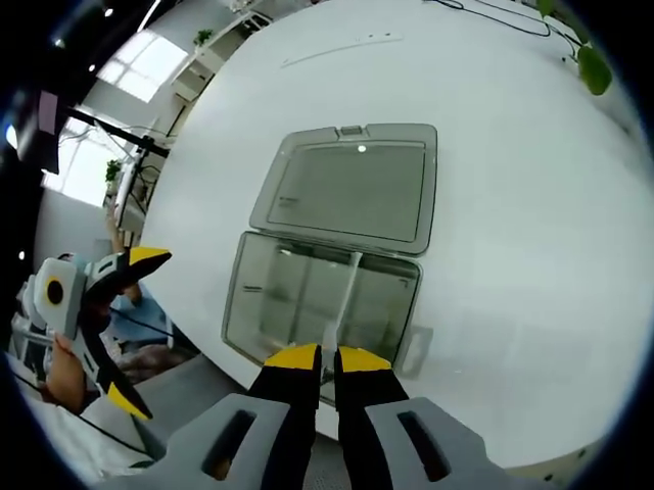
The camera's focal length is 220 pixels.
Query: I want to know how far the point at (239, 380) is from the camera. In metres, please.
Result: I'd say 0.227 metres.
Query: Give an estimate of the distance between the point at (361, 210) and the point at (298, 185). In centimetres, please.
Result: It comes to 7.2 centimetres.
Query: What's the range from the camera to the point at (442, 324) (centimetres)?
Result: Approximately 14.6 centimetres.
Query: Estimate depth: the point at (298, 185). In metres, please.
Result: Depth: 0.203 metres.
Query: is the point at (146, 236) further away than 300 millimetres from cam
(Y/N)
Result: Y.
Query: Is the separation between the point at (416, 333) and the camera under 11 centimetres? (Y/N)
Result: N.
